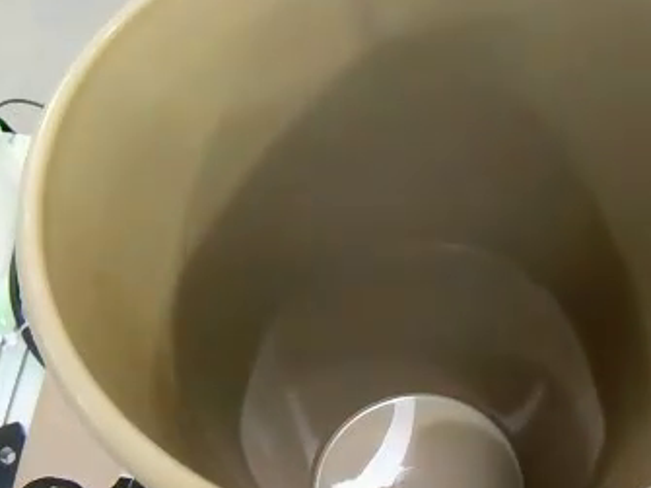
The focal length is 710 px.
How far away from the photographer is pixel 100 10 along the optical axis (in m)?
1.957

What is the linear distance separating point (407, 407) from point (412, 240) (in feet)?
0.157

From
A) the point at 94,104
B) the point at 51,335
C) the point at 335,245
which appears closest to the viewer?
the point at 51,335

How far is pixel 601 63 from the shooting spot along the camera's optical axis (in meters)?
0.112

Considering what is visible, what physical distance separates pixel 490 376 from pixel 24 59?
6.515ft

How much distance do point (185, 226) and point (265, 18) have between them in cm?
3.9

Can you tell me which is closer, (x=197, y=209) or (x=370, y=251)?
(x=197, y=209)

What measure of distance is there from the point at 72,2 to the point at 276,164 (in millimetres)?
2115

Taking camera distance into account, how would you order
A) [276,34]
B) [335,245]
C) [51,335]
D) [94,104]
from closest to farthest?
[51,335] → [94,104] → [276,34] → [335,245]

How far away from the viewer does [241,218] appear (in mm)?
138

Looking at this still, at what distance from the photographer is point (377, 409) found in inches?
7.08

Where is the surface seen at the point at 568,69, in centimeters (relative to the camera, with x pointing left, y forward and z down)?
(-4.3, 11.8, -3.1)

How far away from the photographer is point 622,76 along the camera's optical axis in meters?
0.110

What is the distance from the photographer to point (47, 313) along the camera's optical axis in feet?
0.248

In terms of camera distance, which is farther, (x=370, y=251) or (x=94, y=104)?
(x=370, y=251)

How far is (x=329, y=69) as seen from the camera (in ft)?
0.419

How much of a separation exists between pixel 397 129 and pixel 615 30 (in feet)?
0.160

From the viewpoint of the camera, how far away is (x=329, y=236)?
156 millimetres

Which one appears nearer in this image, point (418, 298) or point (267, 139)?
point (267, 139)

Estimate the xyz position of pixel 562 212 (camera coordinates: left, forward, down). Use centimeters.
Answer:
(-4.8, 13.8, -0.6)

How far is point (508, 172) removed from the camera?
0.140 metres

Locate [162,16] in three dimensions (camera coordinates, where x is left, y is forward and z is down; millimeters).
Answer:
(26, 104, -34)

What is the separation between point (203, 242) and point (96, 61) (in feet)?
0.145
